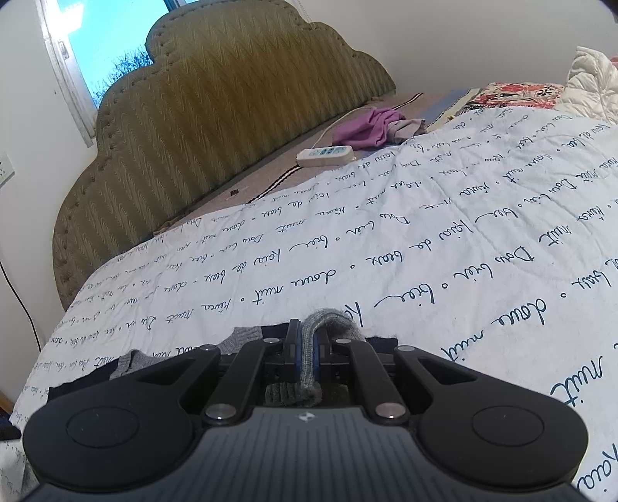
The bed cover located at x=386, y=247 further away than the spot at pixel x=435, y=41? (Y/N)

N.

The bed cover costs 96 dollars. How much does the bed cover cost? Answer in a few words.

96 dollars

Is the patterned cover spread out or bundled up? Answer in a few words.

Spread out over the bed

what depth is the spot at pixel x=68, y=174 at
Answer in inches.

26.0 inches.

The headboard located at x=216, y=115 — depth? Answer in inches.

36.5 inches.

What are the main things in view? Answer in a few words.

Bed, headboard, patterned cover, clothing, remote, window, gripper

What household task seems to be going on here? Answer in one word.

Folding

